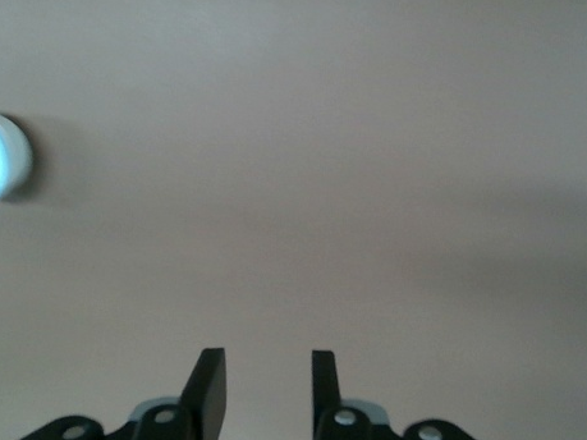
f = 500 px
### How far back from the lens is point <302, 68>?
561 mm.

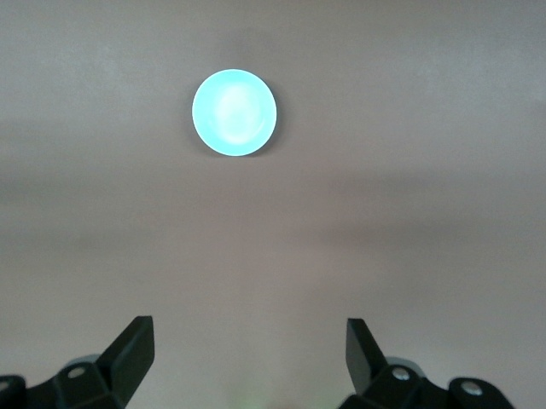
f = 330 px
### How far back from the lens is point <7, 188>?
534 mm.

